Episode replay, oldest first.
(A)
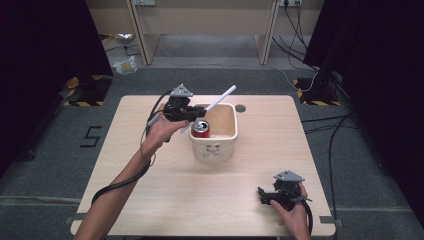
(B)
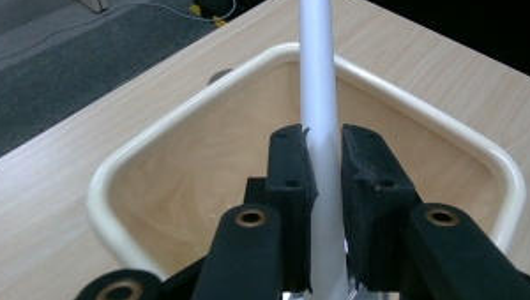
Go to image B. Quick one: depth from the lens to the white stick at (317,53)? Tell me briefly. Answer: Approximately 12.9 cm.
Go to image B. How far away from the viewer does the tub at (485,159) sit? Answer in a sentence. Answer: The depth is 18.7 cm.
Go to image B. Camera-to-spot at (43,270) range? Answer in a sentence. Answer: It's roughly 30.2 cm from the lens.
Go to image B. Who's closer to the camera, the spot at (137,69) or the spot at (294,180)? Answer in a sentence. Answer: That's the spot at (294,180).
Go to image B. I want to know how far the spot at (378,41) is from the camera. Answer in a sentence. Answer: The camera is 46.2 cm from the spot at (378,41).
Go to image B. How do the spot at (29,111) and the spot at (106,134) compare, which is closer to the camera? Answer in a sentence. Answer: The spot at (106,134) is closer.
